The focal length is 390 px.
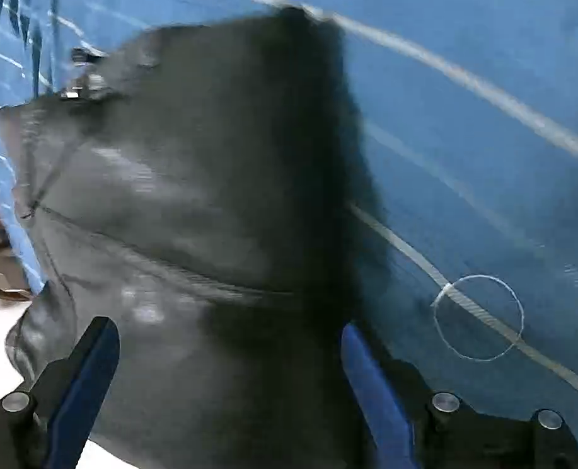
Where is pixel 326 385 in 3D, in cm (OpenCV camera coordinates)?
(1.5, 5.7, 14.0)

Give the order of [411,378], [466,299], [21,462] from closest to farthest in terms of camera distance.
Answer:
[21,462] → [411,378] → [466,299]

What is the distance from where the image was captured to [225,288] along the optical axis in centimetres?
13.6

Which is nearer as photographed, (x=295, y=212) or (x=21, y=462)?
(x=21, y=462)

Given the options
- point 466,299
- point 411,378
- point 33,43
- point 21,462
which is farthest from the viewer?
point 33,43

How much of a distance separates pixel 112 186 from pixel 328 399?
11.8 centimetres

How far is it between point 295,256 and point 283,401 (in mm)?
56

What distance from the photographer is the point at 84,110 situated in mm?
142

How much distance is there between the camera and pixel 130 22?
21.7cm

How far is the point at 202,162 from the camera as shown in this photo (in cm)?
12.8

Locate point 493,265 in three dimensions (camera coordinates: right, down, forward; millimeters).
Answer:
(72, 11, 123)

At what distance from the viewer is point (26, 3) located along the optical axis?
0.342 m

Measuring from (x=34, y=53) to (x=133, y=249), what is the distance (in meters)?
0.356

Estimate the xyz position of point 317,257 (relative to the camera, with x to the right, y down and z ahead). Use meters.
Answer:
(0.010, 0.008, 0.140)

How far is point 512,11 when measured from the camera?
98 millimetres

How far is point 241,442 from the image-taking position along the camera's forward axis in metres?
0.144

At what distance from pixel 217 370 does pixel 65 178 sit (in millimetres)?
106

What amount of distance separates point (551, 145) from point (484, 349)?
7.5cm

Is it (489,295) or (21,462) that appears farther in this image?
(489,295)

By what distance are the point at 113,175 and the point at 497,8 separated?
0.505ft

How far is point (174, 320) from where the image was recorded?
5.78 inches

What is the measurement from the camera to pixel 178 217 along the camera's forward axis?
0.135 meters

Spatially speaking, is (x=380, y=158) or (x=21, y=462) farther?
(x=380, y=158)
